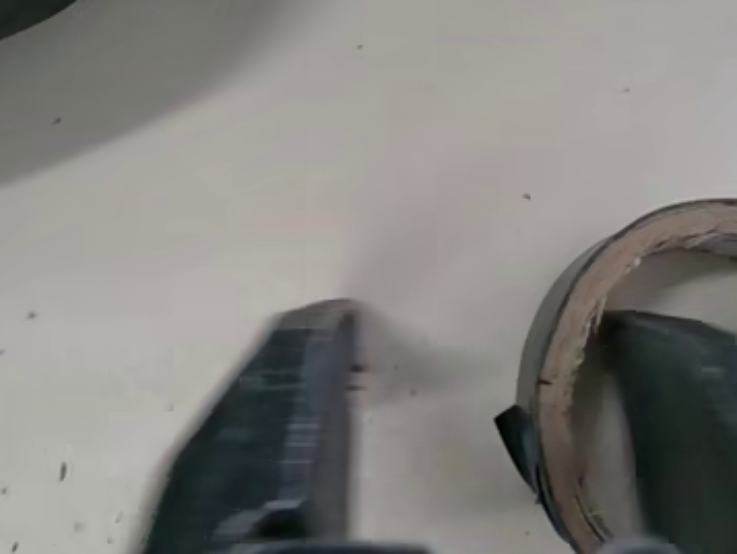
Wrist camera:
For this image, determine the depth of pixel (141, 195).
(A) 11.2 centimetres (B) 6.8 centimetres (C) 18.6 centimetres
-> A
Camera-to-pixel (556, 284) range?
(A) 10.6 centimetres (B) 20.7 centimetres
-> A
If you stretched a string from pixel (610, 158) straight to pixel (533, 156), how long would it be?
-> 1.0 centimetres.
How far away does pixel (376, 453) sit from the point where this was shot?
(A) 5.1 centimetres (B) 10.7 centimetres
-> B
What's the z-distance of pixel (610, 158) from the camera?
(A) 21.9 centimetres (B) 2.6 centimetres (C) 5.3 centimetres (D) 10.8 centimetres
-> D
